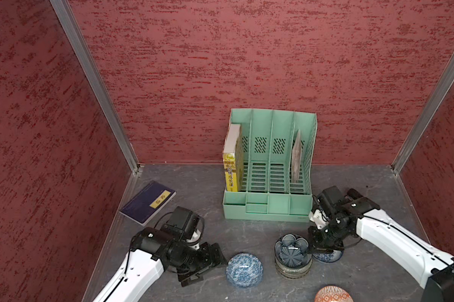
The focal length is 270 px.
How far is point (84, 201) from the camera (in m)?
0.909
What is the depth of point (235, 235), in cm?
101.0
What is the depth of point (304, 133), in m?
1.106
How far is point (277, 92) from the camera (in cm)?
99.5
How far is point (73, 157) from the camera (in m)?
0.852
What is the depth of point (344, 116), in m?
1.073
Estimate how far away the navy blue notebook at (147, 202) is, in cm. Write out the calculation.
Real size ≈ 20.0 cm
Opposite edges: (129, 219), (165, 184)
Size in pixels = √((165 - 129)² + (219 - 184)²) = 50 px
Depth = focal length × real size / size in pixels = 270 × 20.0 / 50 = 108.0 cm
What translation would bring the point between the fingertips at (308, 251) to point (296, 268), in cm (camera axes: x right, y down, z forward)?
-4.0, 4.5, -2.7
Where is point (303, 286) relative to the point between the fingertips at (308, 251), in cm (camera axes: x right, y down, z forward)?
-0.7, 12.3, 5.0
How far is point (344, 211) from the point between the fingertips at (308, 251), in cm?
26.4
